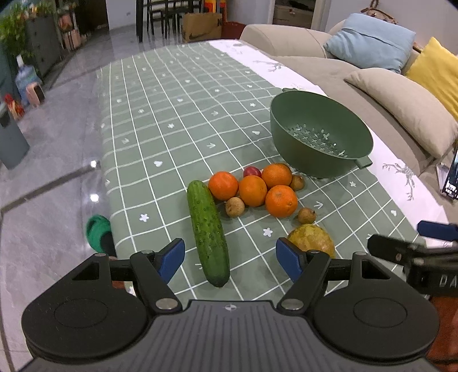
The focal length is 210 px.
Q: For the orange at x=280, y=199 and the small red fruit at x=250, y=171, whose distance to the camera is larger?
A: The small red fruit is the farther one.
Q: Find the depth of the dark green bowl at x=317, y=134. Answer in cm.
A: Its depth is about 42.4 cm.
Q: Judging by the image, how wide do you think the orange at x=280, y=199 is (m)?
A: Something like 0.044 m.
